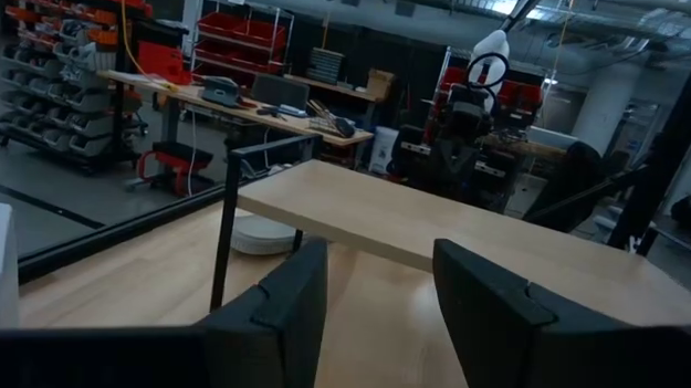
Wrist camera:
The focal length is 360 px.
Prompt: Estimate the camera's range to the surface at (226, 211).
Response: 0.29 meters

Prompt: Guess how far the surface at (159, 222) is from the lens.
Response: 0.50 meters

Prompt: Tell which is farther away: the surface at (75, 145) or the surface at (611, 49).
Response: the surface at (611, 49)

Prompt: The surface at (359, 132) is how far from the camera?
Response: 2.39 meters

